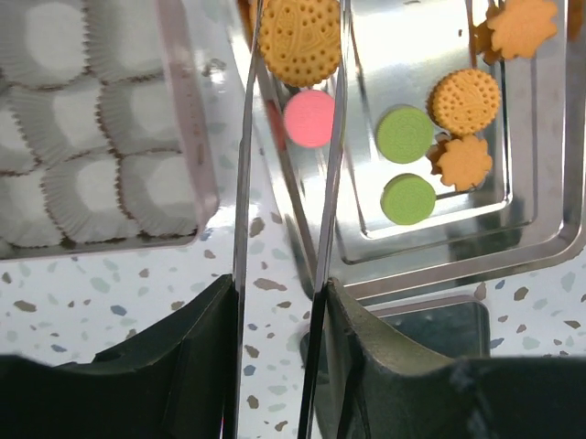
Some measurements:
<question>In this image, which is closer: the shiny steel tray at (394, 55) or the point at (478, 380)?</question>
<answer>The point at (478, 380).</answer>
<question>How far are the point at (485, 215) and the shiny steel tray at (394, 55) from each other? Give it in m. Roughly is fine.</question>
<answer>0.16 metres.</answer>
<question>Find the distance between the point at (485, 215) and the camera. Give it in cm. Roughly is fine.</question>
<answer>31 centimetres.</answer>
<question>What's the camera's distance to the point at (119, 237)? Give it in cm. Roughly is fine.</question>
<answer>29 centimetres.</answer>
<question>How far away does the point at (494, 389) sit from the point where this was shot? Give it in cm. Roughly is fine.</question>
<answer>3 centimetres.</answer>
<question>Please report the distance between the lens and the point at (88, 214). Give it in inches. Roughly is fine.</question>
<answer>12 inches.</answer>
